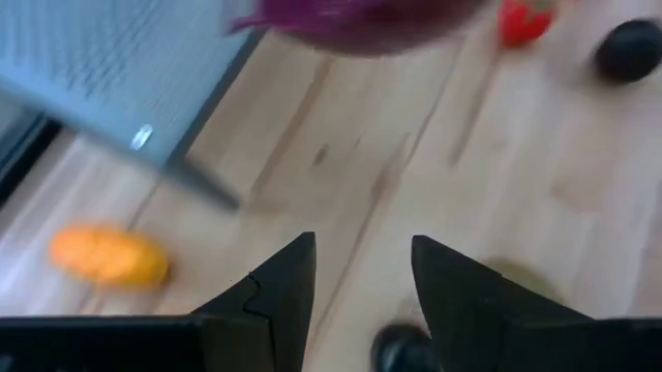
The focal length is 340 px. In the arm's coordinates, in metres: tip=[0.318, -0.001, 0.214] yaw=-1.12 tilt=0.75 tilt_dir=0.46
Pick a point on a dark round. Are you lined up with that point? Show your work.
Dark round: at (628, 50)
Where the gripper would land if lowered vertically: (349, 301)
Offset right in the picture: about 0.264 m
Offset up in the picture: about 0.215 m
Picture right, in the arm's axes = (cos(yaw), sin(yaw)) = (cos(-1.12), sin(-1.12)) = (0.436, -0.900)
Picture up, in the arm's axes = (-sin(yaw), cos(yaw)) = (0.900, 0.436)
Move = offset right * picture right + offset up * picture up = 0.264 * (0.436, -0.900) + 0.215 * (0.900, 0.436) = (0.309, -0.144) m
Target = tip + move = (0.318, -0.001) + (0.309, -0.144) = (0.627, -0.145) m
Distance to move = sqrt(0.309^2 + (-0.144)^2) = 0.341 m
Lined up (within 0.02 m)? 0.341 >= 0.02, so no
